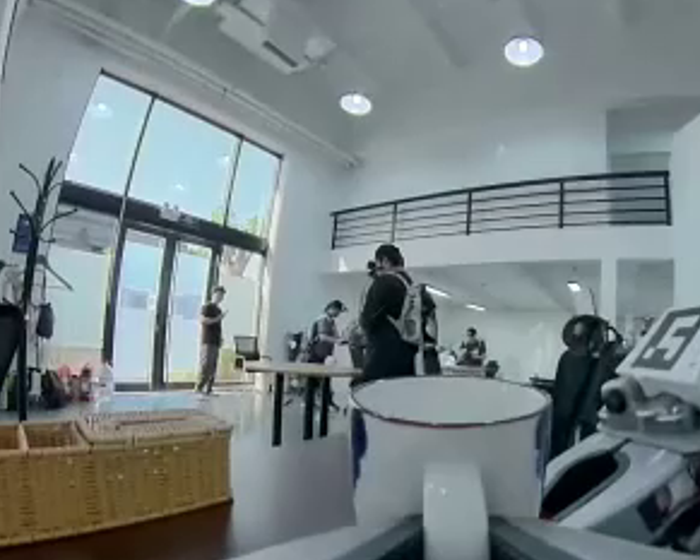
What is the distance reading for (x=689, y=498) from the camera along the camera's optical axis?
108 millimetres

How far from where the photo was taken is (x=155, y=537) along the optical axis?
0.320 m

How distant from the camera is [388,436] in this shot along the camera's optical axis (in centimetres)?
10.1

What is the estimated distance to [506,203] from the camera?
15.859ft

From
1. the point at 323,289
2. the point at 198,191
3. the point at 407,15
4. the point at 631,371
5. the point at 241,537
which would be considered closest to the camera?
the point at 631,371

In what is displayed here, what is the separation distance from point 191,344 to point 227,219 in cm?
199.8

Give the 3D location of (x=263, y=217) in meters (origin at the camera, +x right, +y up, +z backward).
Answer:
(-1.475, 1.063, -6.334)

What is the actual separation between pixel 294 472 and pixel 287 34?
547.9 centimetres

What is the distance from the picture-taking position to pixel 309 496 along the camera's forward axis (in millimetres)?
467

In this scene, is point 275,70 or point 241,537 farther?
point 275,70

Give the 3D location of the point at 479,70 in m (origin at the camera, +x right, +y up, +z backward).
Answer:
(1.778, 3.218, -4.926)

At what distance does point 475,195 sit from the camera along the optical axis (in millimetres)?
5176

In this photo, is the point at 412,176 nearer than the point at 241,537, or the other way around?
the point at 241,537

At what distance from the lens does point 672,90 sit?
3403mm

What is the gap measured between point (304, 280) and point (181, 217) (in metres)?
2.212

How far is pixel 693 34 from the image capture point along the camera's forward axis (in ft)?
9.310

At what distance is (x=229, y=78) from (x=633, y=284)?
619.6 centimetres

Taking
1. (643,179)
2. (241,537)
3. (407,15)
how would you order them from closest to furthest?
(241,537) → (643,179) → (407,15)

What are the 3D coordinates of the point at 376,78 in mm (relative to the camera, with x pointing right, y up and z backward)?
(303, 3243, -5588)

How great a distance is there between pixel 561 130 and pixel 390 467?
572.9 cm

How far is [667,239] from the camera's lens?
10.737 feet

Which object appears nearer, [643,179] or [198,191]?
[643,179]

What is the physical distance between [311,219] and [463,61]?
3.585 m
